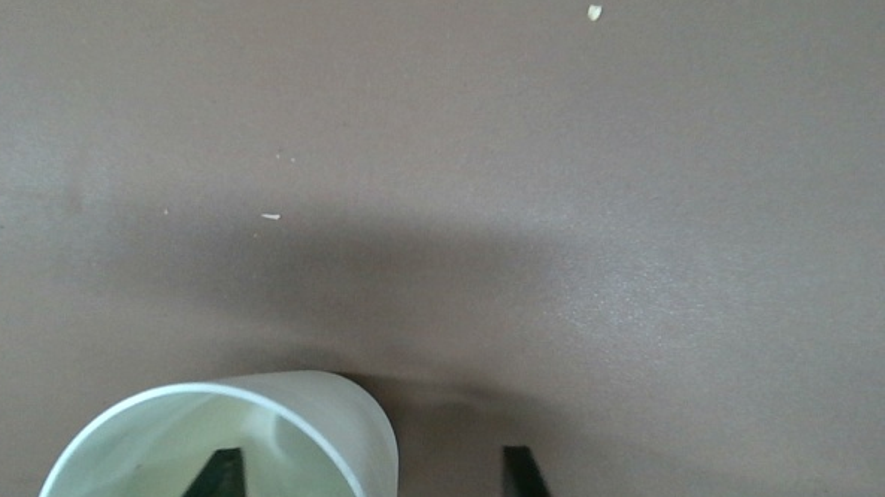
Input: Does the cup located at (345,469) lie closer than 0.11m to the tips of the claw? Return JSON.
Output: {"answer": true}
